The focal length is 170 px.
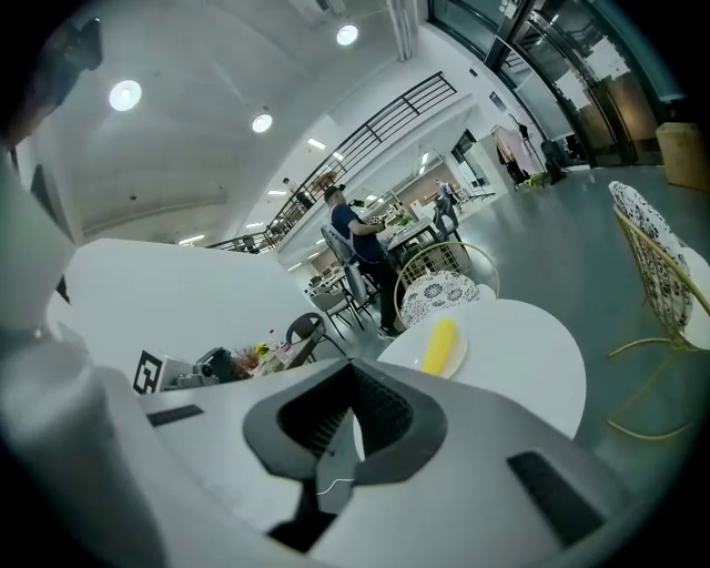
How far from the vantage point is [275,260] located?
4028 millimetres

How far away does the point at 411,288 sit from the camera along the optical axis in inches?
37.30

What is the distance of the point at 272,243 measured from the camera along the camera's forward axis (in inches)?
230.48

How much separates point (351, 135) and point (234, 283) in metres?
4.587

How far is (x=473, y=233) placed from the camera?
2.732 metres

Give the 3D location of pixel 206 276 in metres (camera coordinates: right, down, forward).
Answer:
(-2.452, -0.061, 2.268)

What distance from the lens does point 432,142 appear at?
12.603 ft

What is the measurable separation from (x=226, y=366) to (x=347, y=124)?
582.5 cm

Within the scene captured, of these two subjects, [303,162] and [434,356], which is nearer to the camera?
[434,356]

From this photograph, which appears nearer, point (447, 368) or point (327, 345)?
point (447, 368)

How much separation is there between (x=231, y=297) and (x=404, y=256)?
9.235 feet

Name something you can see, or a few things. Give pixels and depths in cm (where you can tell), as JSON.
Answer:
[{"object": "corn", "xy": [439, 345], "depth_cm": 34.9}, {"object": "table", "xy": [527, 361]}]

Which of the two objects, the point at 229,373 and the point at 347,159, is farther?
the point at 347,159

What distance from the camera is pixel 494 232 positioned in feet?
7.350

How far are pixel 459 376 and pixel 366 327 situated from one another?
2125 millimetres

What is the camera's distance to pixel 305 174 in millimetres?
4731

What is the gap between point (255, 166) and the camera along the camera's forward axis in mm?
3954

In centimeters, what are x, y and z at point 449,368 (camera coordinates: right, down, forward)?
(21.3, 19.8, 32.2)
